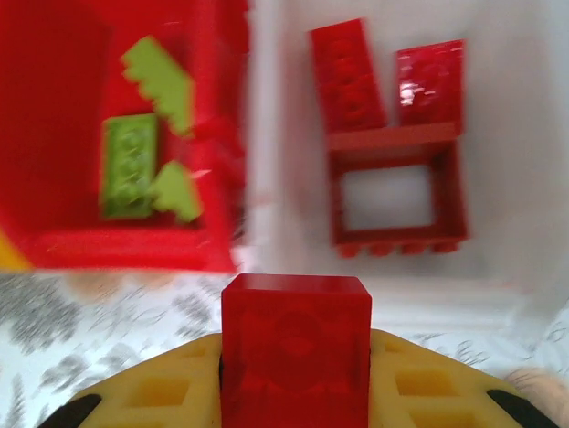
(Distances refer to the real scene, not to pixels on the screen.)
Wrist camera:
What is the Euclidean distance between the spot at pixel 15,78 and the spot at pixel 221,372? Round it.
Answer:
roughly 19cm
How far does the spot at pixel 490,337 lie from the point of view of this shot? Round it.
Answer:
roughly 18cm
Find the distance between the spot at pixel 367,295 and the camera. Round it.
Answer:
roughly 7cm
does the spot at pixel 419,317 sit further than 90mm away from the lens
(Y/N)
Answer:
Y
